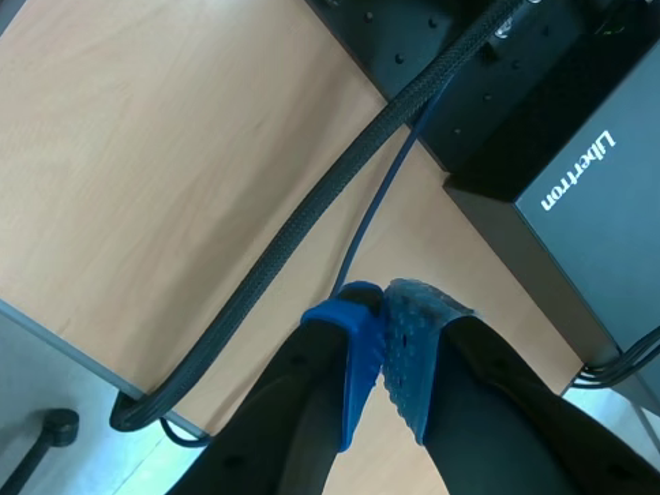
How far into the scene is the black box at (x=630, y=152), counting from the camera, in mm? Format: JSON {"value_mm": 314}
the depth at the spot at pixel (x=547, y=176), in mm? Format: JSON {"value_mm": 299}
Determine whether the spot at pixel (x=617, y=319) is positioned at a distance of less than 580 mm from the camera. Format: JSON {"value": true}
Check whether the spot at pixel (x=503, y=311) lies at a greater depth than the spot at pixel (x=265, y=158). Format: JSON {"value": true}
